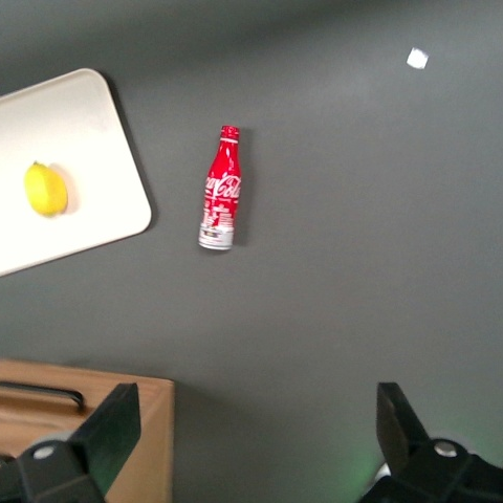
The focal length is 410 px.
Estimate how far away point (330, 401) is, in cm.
69.0
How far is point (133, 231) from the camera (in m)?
0.656
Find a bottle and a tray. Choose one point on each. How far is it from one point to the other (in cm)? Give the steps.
Bottle: pixel (220, 191), depth ≈ 59.7 cm
Tray: pixel (2, 137), depth ≈ 64.4 cm
Offset across the image ≈ 37.1 cm
Depth offset = 64.4 - 59.7 = 4.7 cm
Straight-line distance = √(offset across the image² + depth offset²) = √(37.1² + 4.7²) = 37.4 cm
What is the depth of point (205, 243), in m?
0.624
